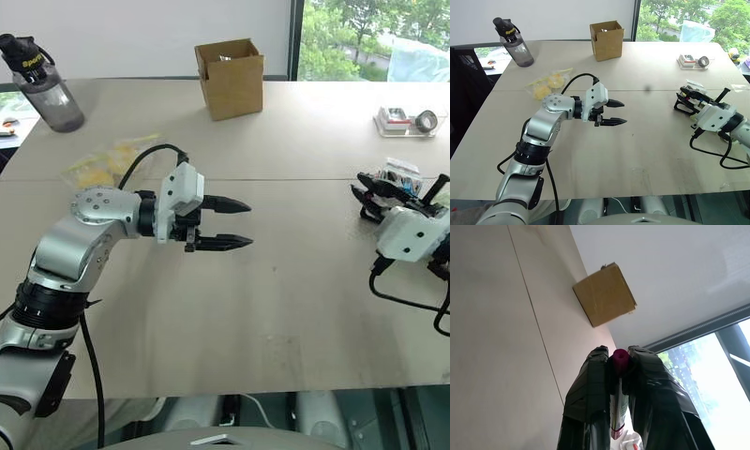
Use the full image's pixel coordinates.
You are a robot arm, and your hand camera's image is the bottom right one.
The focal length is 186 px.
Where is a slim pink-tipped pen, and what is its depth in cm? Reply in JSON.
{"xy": [619, 361], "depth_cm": 7.7}
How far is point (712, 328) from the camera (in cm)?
88.5
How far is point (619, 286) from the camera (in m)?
0.485
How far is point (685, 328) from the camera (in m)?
0.901
